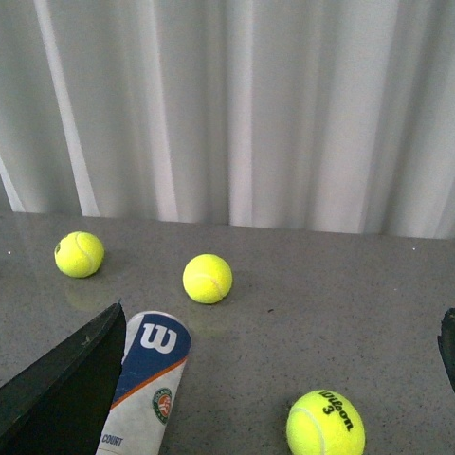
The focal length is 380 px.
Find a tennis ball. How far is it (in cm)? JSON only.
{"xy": [323, 423], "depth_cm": 31.3}
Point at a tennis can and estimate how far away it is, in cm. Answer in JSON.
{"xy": [153, 374], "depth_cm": 34.9}
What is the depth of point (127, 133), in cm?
69.7
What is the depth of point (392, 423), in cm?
38.2
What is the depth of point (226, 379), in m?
0.423
